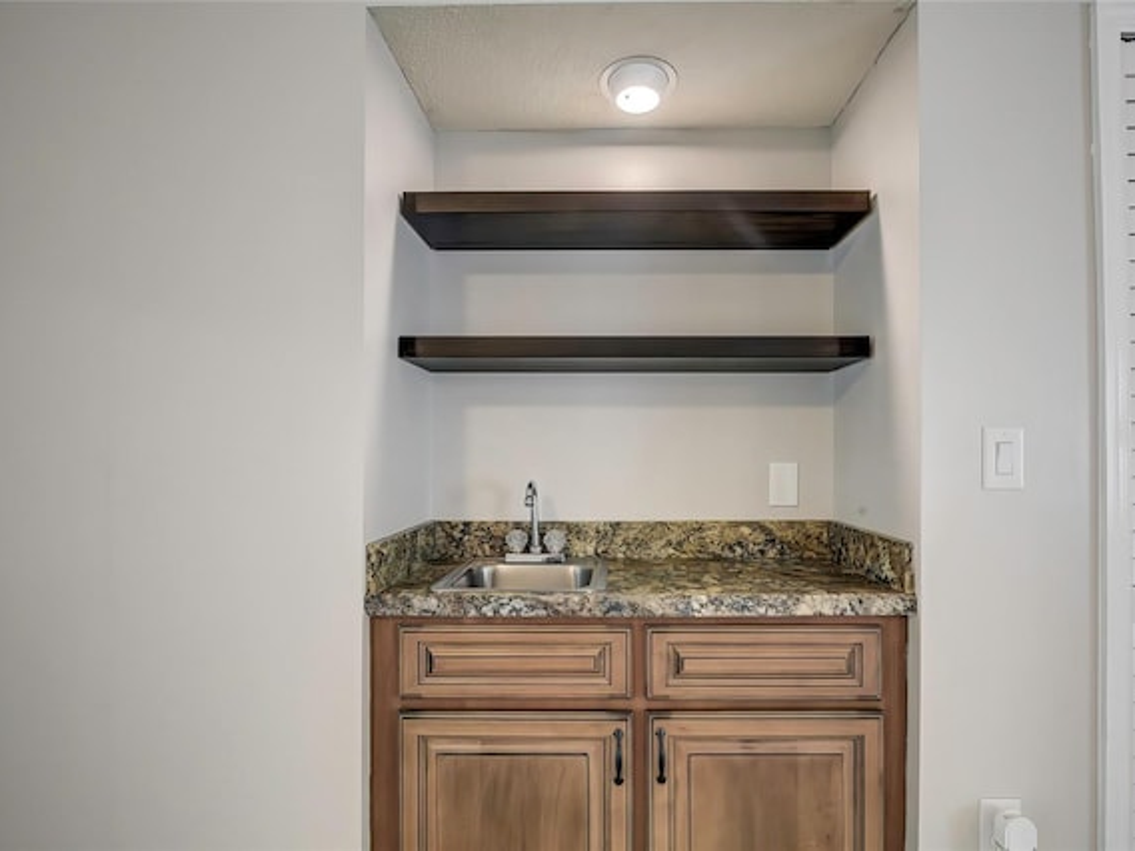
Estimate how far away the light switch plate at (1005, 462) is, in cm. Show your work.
Endpoints: (1003, 427), (1003, 490)
Real span: about 13.3 cm
Apparent span = 490 - 427 = 63 px
Focal length: about 680 px
Depth = focal length * real span / apparent span = 680 * 13.3 / 63 = 143.6 cm
